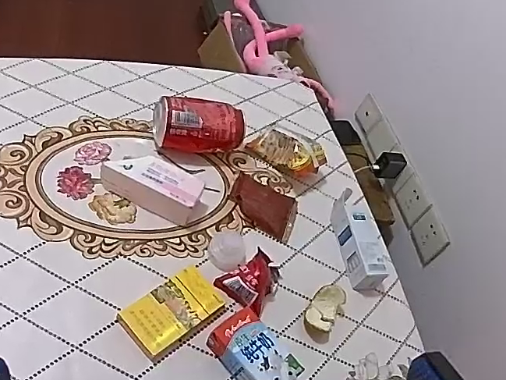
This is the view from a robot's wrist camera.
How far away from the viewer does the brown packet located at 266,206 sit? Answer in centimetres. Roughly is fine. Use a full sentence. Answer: In camera coordinates, the brown packet located at 266,206 has a depth of 57 centimetres.
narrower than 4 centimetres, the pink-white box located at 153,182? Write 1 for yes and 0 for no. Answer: 0
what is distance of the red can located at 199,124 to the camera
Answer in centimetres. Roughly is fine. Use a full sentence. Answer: The distance from the camera to the red can located at 199,124 is 57 centimetres.
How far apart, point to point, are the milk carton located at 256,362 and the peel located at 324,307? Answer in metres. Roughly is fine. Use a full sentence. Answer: A straight line from the milk carton located at 256,362 to the peel located at 324,307 would be 0.13 metres long.
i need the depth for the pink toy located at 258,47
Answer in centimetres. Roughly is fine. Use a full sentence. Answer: The distance from the camera to the pink toy located at 258,47 is 133 centimetres.
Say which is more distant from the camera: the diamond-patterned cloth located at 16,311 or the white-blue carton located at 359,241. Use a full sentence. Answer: Between the white-blue carton located at 359,241 and the diamond-patterned cloth located at 16,311, the one that lies farther from the camera is the white-blue carton.
